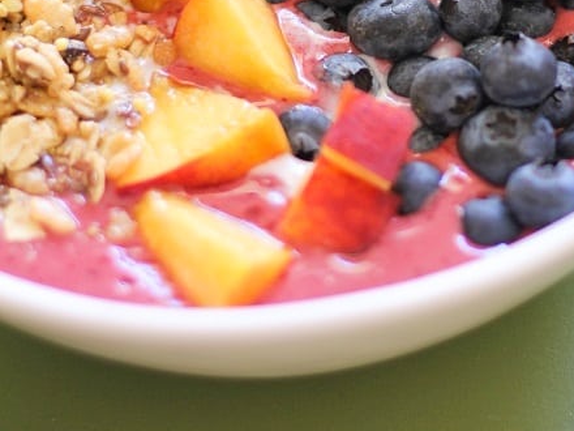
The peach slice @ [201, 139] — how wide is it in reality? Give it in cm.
1.5 centimetres.
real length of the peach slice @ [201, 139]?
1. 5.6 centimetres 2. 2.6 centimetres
2
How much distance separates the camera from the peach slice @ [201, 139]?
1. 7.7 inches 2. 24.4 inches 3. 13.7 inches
3
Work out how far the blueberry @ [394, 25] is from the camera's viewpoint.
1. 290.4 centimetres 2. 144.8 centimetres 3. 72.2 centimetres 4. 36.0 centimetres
4
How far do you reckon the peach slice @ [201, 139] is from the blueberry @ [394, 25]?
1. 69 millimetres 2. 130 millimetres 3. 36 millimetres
3
